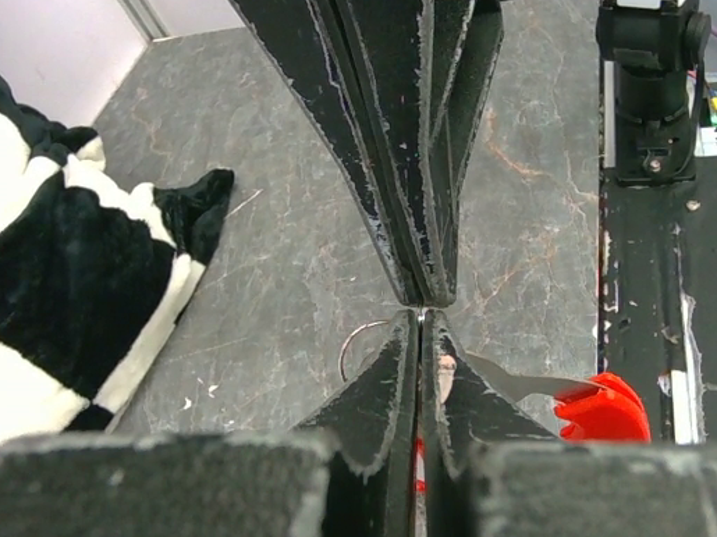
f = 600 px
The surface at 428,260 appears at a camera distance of 13.4 cm.
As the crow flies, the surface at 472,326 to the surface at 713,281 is 19.6 cm.
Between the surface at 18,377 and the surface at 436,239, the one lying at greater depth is the surface at 18,377.
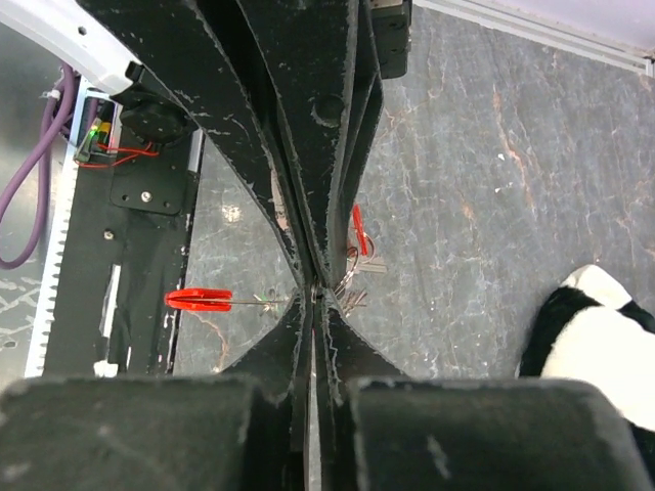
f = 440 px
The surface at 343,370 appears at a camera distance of 8.1 cm.
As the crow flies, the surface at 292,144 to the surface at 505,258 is 52.3 cm.
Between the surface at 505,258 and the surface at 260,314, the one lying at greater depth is the surface at 505,258.
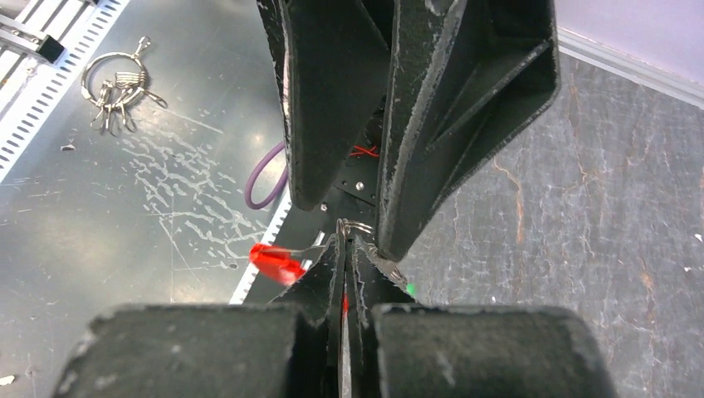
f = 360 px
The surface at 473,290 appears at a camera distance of 44.4 cm.
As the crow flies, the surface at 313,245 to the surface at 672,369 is 45.9 cm.
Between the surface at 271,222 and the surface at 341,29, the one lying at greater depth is the surface at 271,222.
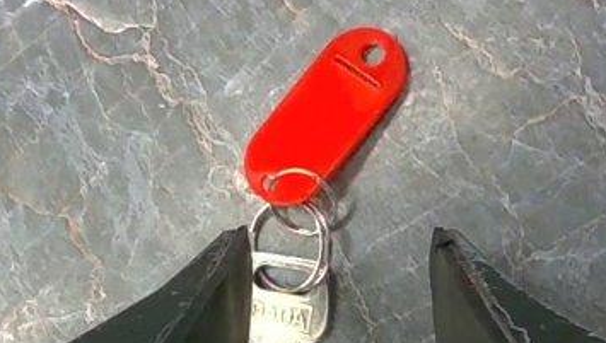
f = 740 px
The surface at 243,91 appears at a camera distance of 19.0 cm.
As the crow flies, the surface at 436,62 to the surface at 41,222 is 11.6 cm.
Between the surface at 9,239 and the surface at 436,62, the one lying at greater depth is the surface at 9,239.
